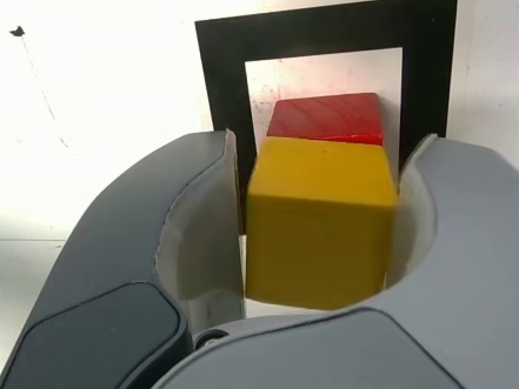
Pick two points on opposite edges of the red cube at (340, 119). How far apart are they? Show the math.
Actual span ≈ 4.1 cm
Endpoints: (271, 119), (381, 119)
Span in pixels = 381 - 271 = 110 px
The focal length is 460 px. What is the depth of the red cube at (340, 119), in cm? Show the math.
Distance from the camera = focal length × actual span / span in pixels = 460 × 4.1 / 110 = 17.1 cm
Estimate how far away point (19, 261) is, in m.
0.278
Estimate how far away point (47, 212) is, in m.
0.252
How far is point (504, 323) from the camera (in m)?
0.061
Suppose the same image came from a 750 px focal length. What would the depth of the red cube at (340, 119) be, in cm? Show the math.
Distance from the camera = focal length × actual span / span in pixels = 750 × 4.1 / 110 = 28.0 cm
